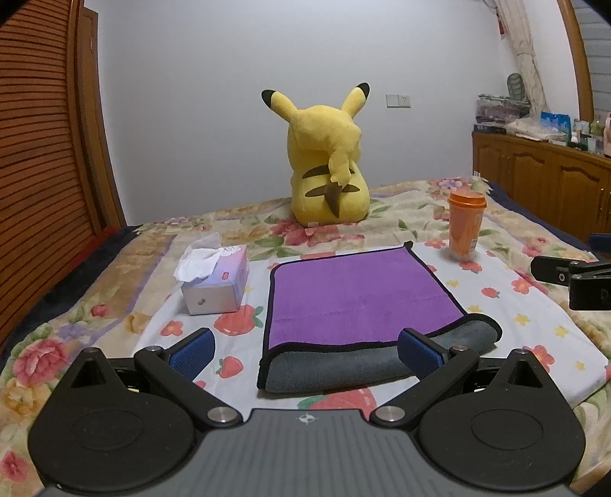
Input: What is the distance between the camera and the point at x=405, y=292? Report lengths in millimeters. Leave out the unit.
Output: 446
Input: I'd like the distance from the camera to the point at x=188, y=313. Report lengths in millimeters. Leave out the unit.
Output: 455
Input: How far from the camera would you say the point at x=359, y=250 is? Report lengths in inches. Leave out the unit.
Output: 24.3
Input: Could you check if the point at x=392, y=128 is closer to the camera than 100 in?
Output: yep
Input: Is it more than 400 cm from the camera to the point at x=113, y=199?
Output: nope
